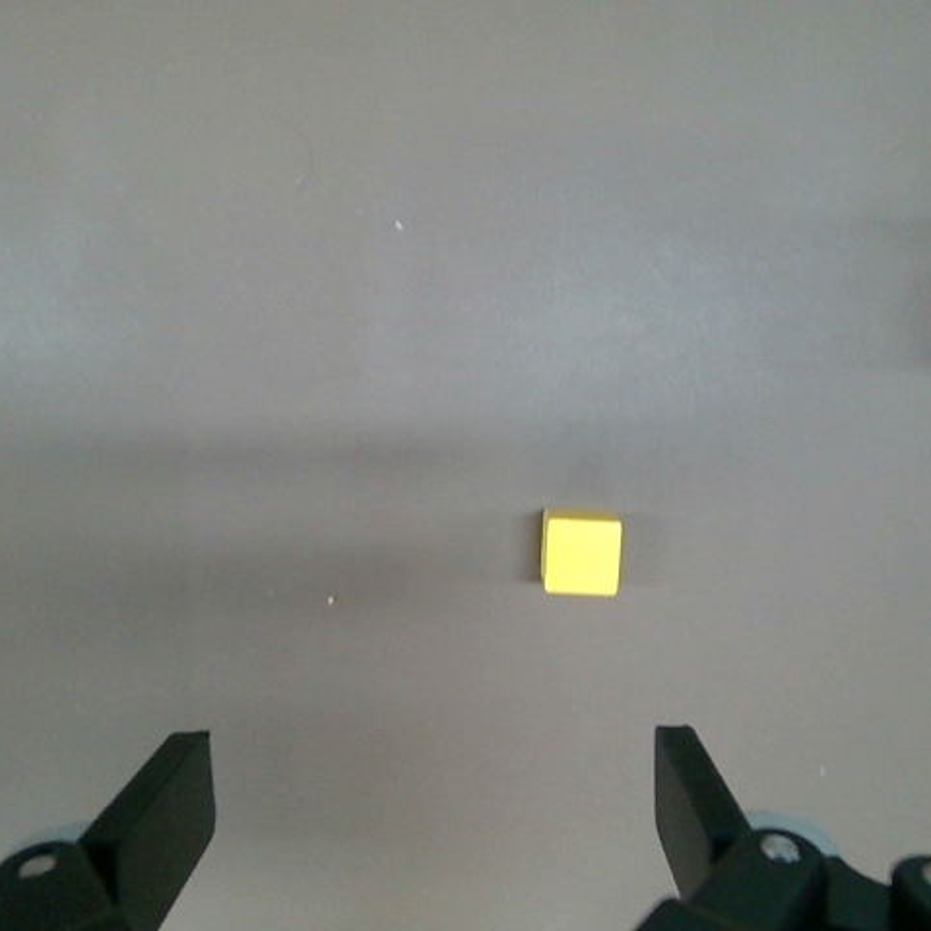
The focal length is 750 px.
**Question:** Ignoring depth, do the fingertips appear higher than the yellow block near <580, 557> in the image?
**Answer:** No.

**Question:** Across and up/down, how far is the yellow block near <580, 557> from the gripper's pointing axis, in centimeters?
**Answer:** Right: 7.8 cm, then down: 3.8 cm.

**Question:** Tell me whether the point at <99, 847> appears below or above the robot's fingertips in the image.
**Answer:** Below.

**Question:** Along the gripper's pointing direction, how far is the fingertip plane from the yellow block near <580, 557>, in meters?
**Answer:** 0.332 m.

